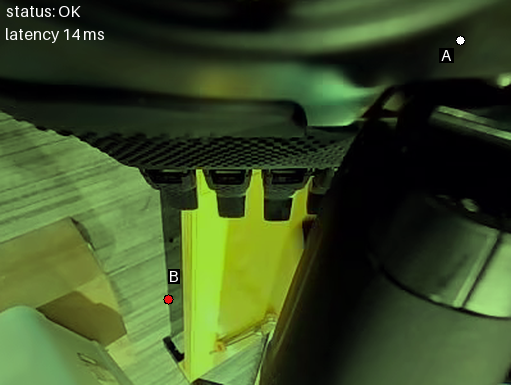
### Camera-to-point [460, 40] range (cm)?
About 4.5 centimetres

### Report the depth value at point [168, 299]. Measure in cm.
About 132.4 centimetres

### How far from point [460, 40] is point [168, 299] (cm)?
About 137.8 centimetres

